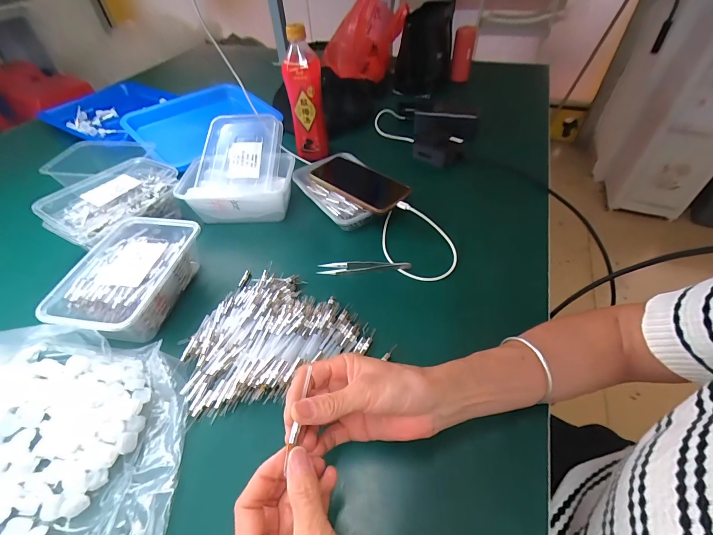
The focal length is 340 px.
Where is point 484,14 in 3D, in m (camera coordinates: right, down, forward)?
(0.810, -1.604, 2.147)

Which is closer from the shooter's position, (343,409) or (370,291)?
(343,409)

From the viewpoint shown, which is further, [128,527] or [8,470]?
[8,470]

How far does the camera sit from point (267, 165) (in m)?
0.568

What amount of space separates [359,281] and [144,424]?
0.913 feet

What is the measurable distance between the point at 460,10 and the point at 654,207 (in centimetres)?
159.9

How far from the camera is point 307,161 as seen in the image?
65.9cm

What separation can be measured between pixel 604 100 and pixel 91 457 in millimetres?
2850

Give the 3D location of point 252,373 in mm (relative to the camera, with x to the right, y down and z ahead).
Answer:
(-108, 110, 351)

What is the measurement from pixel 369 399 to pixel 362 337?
13.3cm

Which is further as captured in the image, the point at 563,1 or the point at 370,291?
the point at 563,1

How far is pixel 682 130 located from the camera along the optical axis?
1.407 m

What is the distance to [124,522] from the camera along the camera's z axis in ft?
0.927

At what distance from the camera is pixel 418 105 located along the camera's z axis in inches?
33.68

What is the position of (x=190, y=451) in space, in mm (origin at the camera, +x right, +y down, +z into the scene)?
(-156, 173, 319)

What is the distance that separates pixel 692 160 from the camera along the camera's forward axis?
145.4 cm

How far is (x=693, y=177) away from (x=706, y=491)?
1894 mm

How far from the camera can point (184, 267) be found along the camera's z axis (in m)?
0.438

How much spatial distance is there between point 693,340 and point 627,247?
1.785m

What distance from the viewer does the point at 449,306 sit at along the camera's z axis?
1.370 feet

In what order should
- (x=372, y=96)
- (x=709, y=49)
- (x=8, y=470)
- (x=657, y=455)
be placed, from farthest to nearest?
(x=709, y=49) → (x=372, y=96) → (x=8, y=470) → (x=657, y=455)

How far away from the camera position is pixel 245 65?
1091 mm

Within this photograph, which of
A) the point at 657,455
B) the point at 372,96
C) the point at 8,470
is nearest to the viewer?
the point at 657,455
